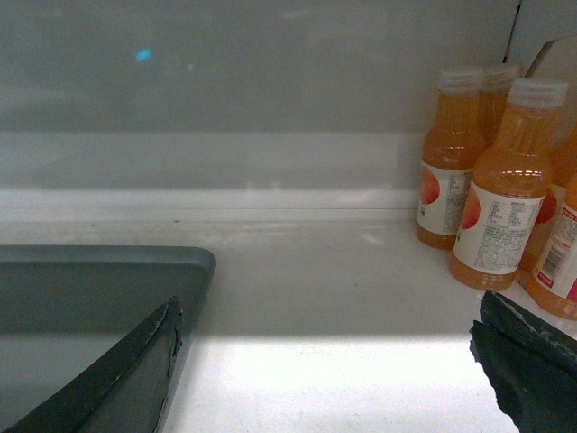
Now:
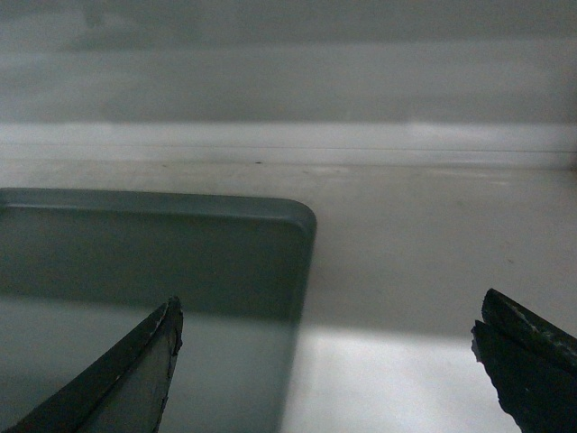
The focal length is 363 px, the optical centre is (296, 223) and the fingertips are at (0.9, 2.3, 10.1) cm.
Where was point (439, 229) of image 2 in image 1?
[310, 266]
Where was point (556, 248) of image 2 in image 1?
[388, 274]
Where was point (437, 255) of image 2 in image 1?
[306, 284]
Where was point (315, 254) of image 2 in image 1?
[213, 287]
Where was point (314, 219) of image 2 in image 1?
[214, 262]
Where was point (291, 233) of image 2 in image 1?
[196, 272]
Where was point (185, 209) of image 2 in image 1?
[109, 258]
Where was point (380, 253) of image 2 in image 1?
[264, 284]
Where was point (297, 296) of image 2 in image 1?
[196, 316]
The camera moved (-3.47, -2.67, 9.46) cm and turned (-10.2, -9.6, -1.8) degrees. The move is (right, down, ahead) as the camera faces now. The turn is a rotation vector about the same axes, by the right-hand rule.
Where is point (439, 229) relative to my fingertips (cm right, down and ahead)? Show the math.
Match in image 1: (310, 266)
Lens distortion: small
Without the rotation = (310, 266) rotated by (10.2, 9.6, 1.8) degrees = (371, 203)
Parallax in x = 371 − 439 = -68 px
Pixels from centre = 371 − 296 = 75 px
Depth = (focal length × move right − pixels from centre × move ahead) / parallax = (363 × (-3.47) − 75 × 9.46) / (-68) = (-1259.61 − 709.5) / (-68) = -1969.11 / (-68) = 29.0 cm
Right of the camera = (x − centre x) × depth / focal length = (439 − 296) × 29.0 / 363 = 11.4 cm
Down from the camera = (y − centre y) × depth / focal length = (229 − 223) × 29.0 / 363 = 0.5 cm
From the fingertips = (right, down, depth) − fingertips = (11.4, 0.5, 29.0) − (0.9, 2.3, 10.1) = (10.5, -1.8, 18.9) cm
Would closing now pinch that exact spot? no
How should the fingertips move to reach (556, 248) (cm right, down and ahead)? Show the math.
Match in image 1: (388, 274)
Lens distortion: small
Without the rotation = (388, 274) rotated by (10.2, 9.6, 1.8) degrees = (454, 214)
Parallax in x = 454 − 556 = -102 px
Pixels from centre = 454 − 296 = 158 px
Depth = (focal length × move right − pixels from centre × move ahead) / parallax = (363 × (-3.47) − 158 × 9.46) / (-102) = (-1259.61 − 1494.68) / (-102) = -2754.29 / (-102) = 27.0 cm
Right of the camera ≈ 19.6 cm
Down from the camera ≈ 1.9 cm
From the fingertips = (right, down, depth) − fingertips = (19.6, 1.9, 27.0) − (0.9, 2.3, 10.1) = (18.7, -0.4, 16.9) cm
Would closing now pinch that exact spot? no
